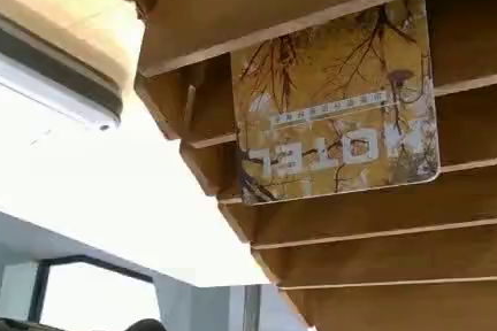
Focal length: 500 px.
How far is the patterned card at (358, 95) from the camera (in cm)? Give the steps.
True size ≈ 5.2 cm
Endpoints: (236, 112), (432, 86)
Size in the image = √((432 - 236)² + (112 - 86)²) = 198 px
Depth = focal length × true size / size in the image = 500 × 5.2 / 198 = 13.1 cm
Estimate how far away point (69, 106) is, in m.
0.257
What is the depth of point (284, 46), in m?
0.134
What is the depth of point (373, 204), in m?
0.160
